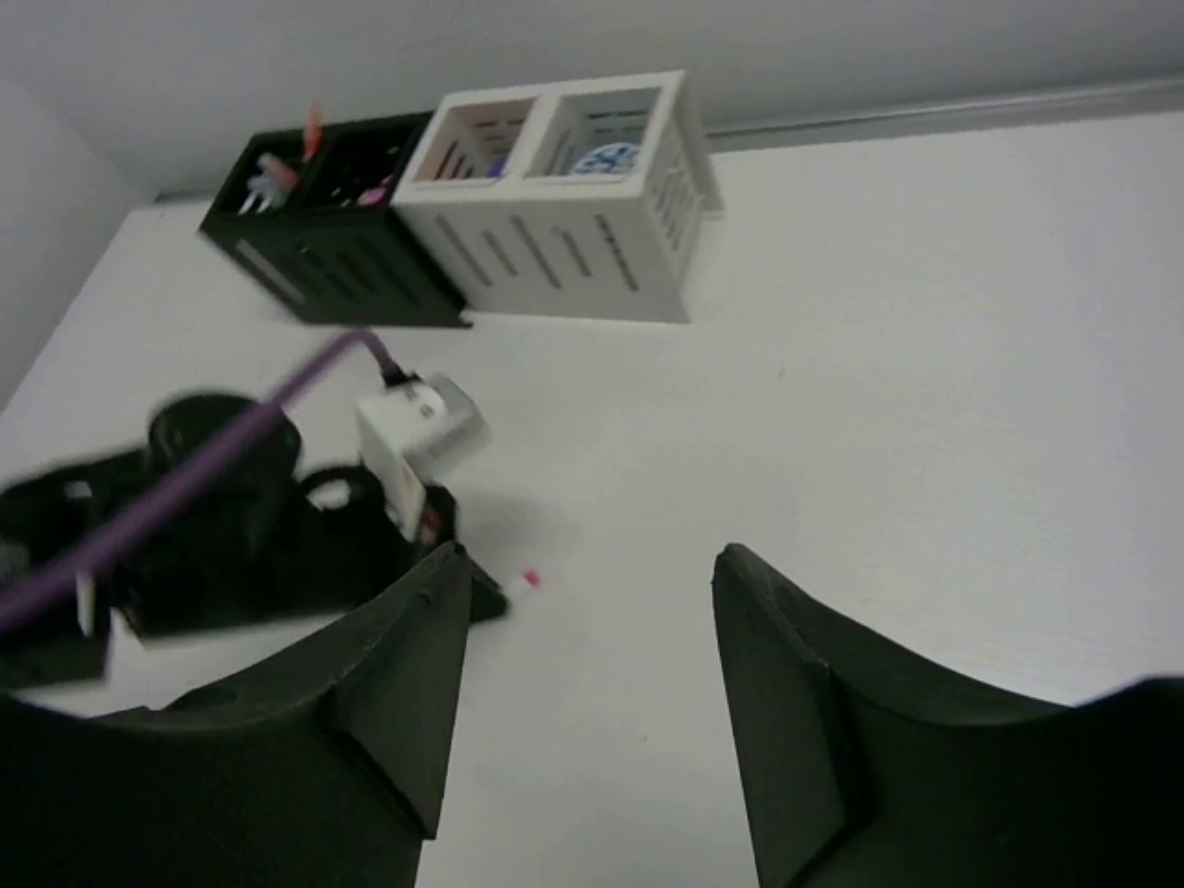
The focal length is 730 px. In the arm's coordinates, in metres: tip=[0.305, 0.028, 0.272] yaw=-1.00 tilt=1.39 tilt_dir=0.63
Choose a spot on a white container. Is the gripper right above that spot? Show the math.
White container: pixel (531, 235)
Spot straight below the gripper: (780, 750)
Error right in the image ≈ -0.111 m
Error up in the image ≈ 0.317 m
Image right, in the arm's axes = (cos(yaw), sin(yaw)) = (cos(-1.00), sin(-1.00)) = (0.540, -0.841)
Image up, in the arm's axes = (-sin(yaw), cos(yaw)) = (0.841, 0.540)
Move = error right × image right + error up × image up = -0.111 × (0.540, -0.841) + 0.317 × (0.841, 0.540) = (0.207, 0.265) m
Goal = tip + move = (0.305, 0.028) + (0.207, 0.265) = (0.512, 0.293) m
Length of the move = √(0.207² + 0.265²) = 0.336 m
Lined up (within 0.02 m)? 0.336 ≥ 0.02, so no
